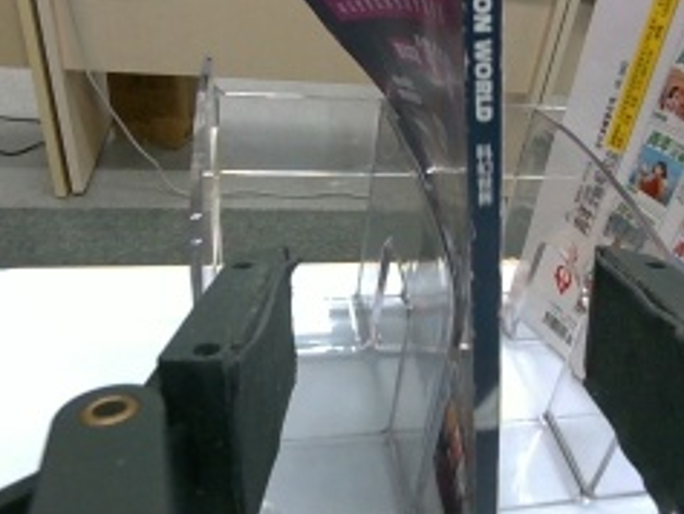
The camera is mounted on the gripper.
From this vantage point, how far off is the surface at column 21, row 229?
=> ~1.5 metres
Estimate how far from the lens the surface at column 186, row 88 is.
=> ~1.8 metres
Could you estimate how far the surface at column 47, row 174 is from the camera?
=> ~1.7 metres
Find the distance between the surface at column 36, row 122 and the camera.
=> ~1.9 metres
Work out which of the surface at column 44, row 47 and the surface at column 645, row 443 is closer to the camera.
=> the surface at column 645, row 443
